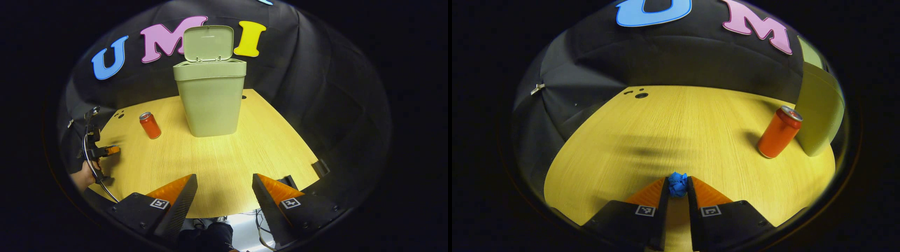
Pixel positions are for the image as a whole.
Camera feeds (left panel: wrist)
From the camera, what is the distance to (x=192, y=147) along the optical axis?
38.4 cm

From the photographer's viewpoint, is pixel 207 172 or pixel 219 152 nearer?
pixel 207 172

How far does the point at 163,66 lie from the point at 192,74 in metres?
0.409

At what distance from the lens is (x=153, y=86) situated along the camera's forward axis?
0.557 metres

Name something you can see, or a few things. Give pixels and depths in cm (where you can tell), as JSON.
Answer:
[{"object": "bin", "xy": [211, 98], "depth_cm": 31.0}, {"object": "can", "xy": [151, 125], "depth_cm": 37.6}, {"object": "black clamp", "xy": [320, 168]}]

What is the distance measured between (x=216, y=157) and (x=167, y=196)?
0.905 feet

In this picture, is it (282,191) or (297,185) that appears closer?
(282,191)

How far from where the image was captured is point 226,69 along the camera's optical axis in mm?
250

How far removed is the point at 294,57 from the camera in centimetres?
48.6

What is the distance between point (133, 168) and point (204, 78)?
1.406 ft

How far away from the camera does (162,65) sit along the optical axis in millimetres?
454

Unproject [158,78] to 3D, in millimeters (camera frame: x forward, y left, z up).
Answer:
(521, 388, 344)

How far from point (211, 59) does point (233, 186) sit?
0.503 metres

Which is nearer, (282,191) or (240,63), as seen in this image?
(282,191)

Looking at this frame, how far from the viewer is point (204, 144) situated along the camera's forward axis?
0.394m

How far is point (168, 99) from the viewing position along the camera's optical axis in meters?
0.668

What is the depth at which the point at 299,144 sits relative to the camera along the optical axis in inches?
14.94

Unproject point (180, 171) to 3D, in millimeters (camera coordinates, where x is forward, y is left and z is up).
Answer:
(311, 135, -149)
